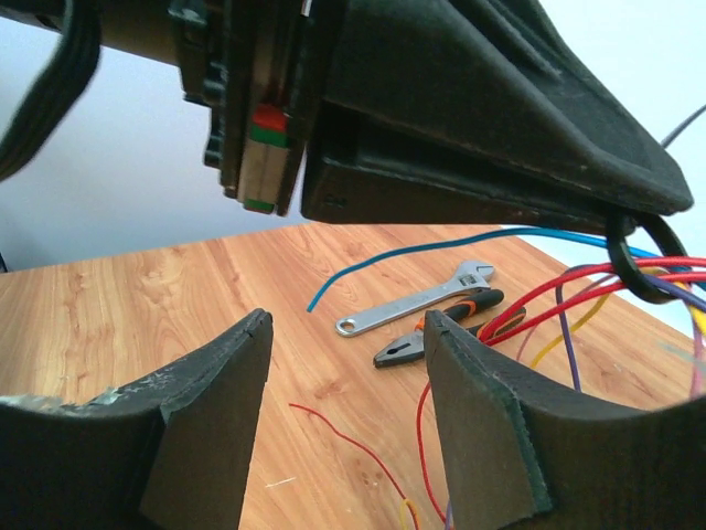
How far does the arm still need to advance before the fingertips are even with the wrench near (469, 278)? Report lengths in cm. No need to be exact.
Approx. 26 centimetres

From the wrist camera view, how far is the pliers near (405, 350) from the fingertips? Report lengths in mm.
Approx. 290 millimetres

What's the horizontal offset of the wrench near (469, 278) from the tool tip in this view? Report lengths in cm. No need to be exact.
Right 16 centimetres

